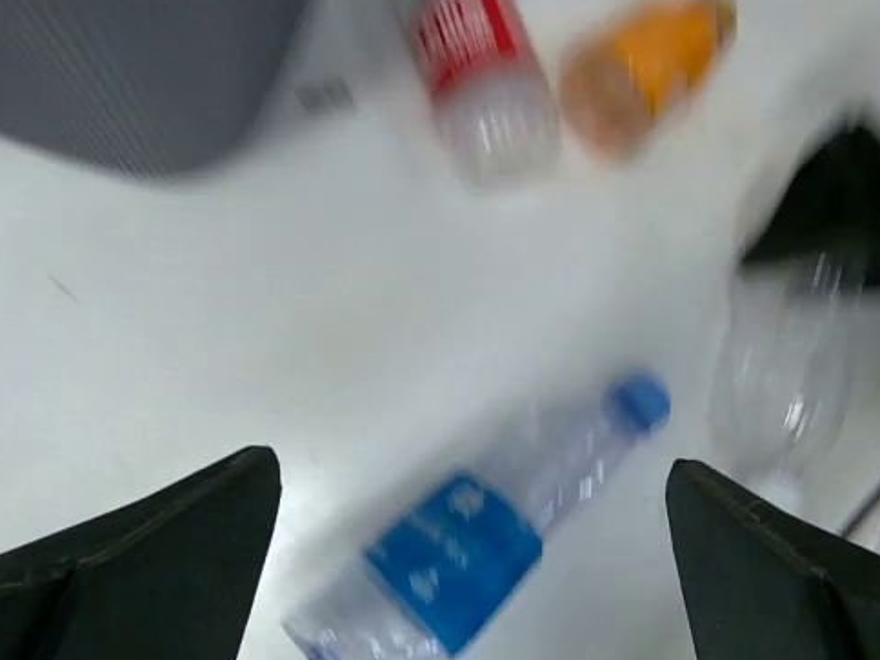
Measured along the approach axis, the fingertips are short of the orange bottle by 28.7 cm.
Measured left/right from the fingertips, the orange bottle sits 7.2 cm to the right.
